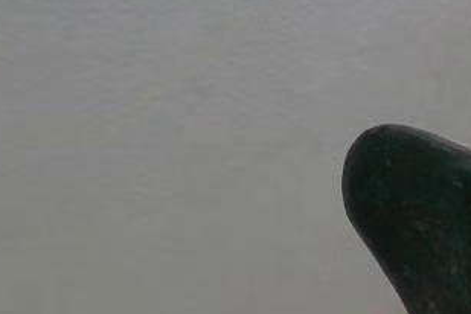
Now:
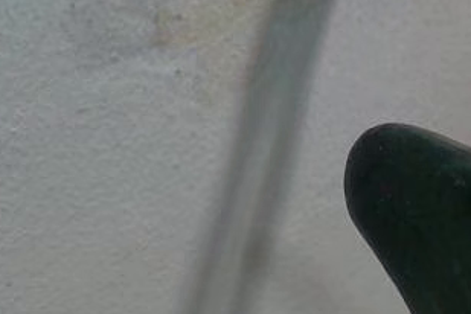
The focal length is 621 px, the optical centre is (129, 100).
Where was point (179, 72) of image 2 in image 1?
out of view
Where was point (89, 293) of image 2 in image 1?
[184, 47]
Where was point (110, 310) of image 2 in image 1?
[192, 69]
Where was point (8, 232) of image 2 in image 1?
out of view
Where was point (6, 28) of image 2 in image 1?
out of view
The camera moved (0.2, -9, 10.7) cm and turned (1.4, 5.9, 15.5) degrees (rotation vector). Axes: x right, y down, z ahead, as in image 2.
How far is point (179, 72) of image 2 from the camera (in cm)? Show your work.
In image 1: out of view, so can't triangulate
Depth ≈ 19.9 cm
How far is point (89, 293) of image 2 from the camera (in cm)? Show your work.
In image 1: (184, 47)
Lens distortion: small
Without the rotation = (184, 47) rotated by (-1.4, -5.9, -15.5) degrees = (107, 58)
Parallax in y = 58 − 293 = -235 px
Pixels from centre = 58 − 100 = -42 px
Depth = (focal length × move down − pixels from centre × move ahead) ÷ parallax = (621 × (-9) − (-42) × 10.7) ÷ (-235) = (-5589 − (-449.4)) ÷ (-235) = -5139.6 ÷ (-235) = 21.9 cm
